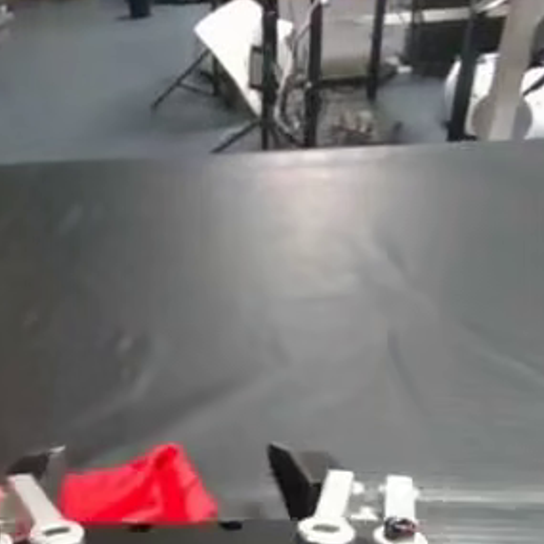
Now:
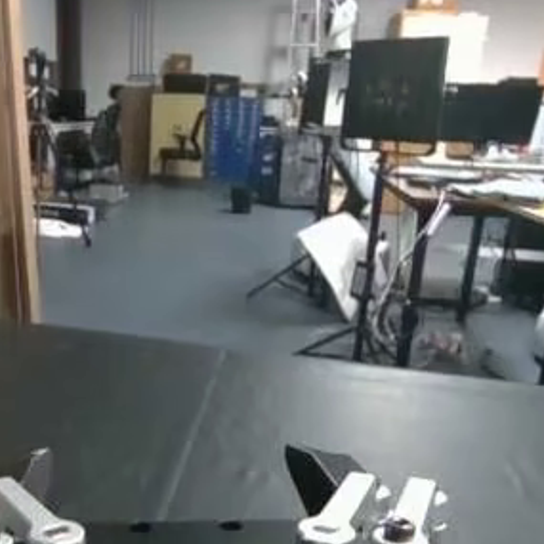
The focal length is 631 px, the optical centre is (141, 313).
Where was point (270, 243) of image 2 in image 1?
[172, 45]
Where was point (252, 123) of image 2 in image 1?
out of view
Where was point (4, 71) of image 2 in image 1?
out of view
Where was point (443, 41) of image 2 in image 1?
out of view
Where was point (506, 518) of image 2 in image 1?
[331, 312]
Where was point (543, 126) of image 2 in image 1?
out of view
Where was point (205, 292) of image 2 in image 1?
[106, 111]
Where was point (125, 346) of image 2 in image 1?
out of view
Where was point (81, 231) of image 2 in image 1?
out of view
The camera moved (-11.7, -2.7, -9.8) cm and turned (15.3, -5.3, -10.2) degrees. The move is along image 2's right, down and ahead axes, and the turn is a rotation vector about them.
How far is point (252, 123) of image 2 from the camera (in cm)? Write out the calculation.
In image 1: out of view, so can't triangulate
Estimated depth ≈ 673.3 cm
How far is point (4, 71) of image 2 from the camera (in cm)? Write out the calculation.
In image 1: out of view, so can't triangulate
Estimated depth ≈ 108.7 cm
